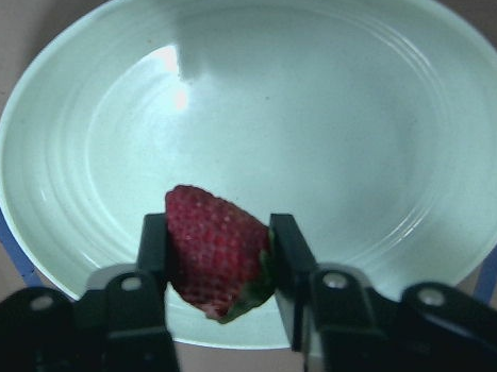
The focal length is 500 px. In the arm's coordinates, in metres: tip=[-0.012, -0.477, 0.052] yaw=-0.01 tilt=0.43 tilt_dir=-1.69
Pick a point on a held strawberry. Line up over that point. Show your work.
Held strawberry: at (211, 263)
Where the gripper would land: (220, 241)
Offset right in the image: about -0.002 m
Offset up in the image: about 0.015 m (as if seen from straight overhead; perspective puts the point's pixel below the landing spot)
Image right, in the arm's axes = (cos(yaw), sin(yaw)) = (cos(-0.01), sin(-0.01)) = (1.000, -0.010)
Image up, in the arm's axes = (-sin(yaw), cos(yaw)) = (0.010, 1.000)
Move = offset right * image right + offset up * image up = -0.002 * (1.000, -0.010) + 0.015 * (0.010, 1.000) = (-0.002, 0.015) m
Target = tip + move = (-0.012, -0.477) + (-0.002, 0.015) = (-0.014, -0.462) m
Distance to move = sqrt((-0.002)^2 + 0.015^2) = 0.015 m
Already lined up (within 0.02 m)? 0.015 < 0.02, so yes
